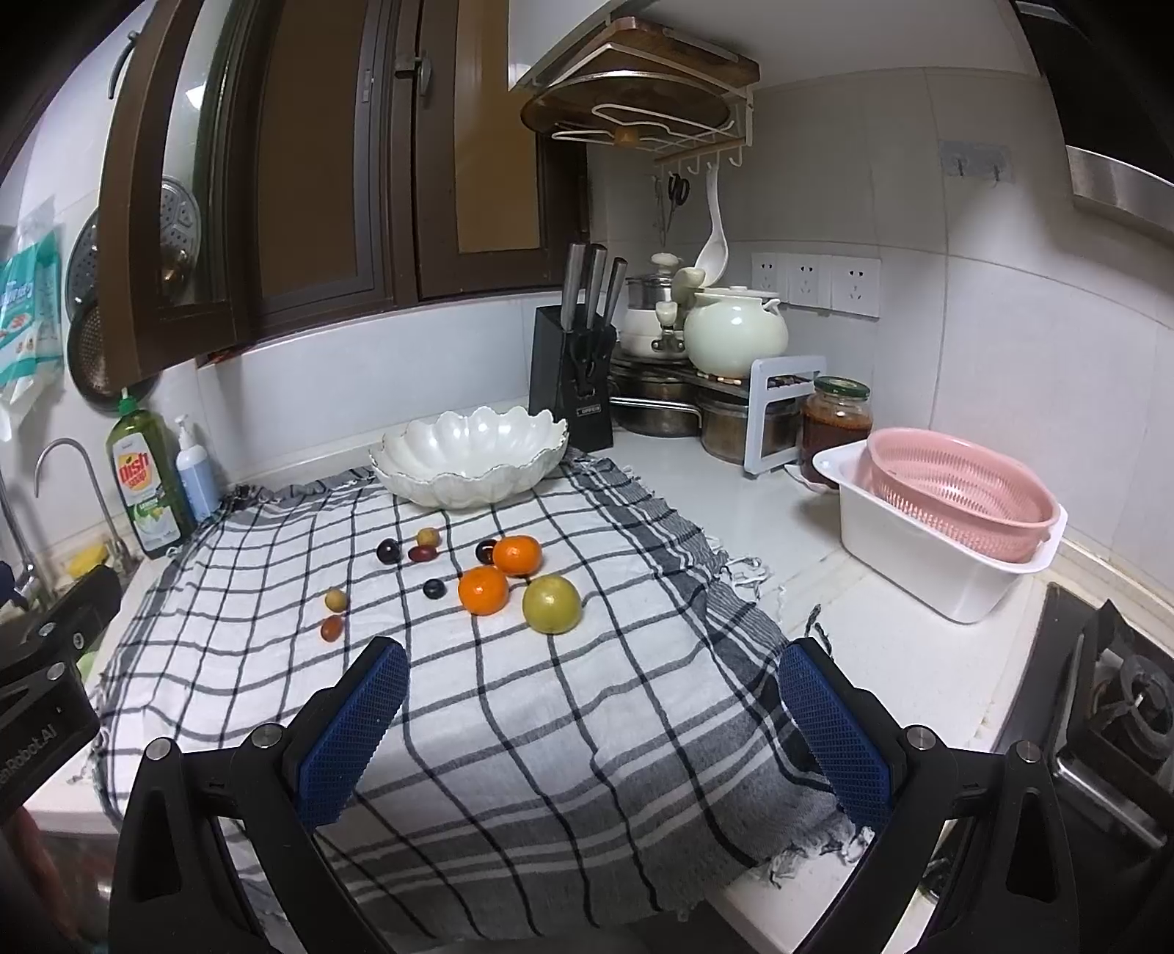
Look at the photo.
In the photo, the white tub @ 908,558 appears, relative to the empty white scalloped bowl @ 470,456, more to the right.
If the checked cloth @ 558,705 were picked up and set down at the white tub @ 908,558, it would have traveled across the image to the right.
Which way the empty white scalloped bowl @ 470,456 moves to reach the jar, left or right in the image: right.
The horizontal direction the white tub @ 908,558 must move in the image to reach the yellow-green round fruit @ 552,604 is left.
